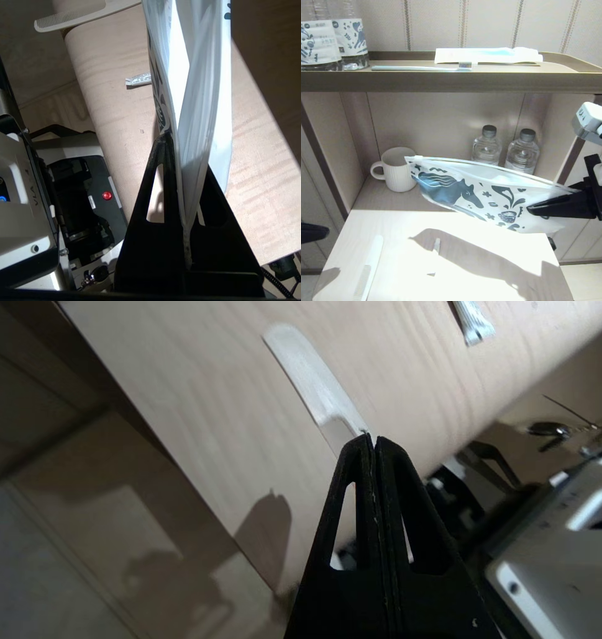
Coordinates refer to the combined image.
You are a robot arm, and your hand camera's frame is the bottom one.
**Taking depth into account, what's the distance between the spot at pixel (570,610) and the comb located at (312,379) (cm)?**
Taking depth into account, the spot at pixel (570,610) and the comb located at (312,379) are 30.5 cm apart.

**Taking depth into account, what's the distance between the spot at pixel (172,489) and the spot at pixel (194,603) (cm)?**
Taking depth into account, the spot at pixel (172,489) and the spot at pixel (194,603) are 29.3 cm apart.

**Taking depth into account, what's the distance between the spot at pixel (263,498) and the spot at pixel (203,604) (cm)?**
Taking depth into account, the spot at pixel (263,498) and the spot at pixel (203,604) are 89.9 cm apart.

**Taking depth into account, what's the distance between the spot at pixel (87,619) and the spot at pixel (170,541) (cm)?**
Taking depth into account, the spot at pixel (87,619) and the spot at pixel (170,541) are 25.9 cm apart.

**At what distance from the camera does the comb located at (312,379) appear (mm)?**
Looking through the camera, the comb located at (312,379) is about 250 mm away.

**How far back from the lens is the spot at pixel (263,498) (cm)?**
The spot at pixel (263,498) sits 24.2 cm from the camera.

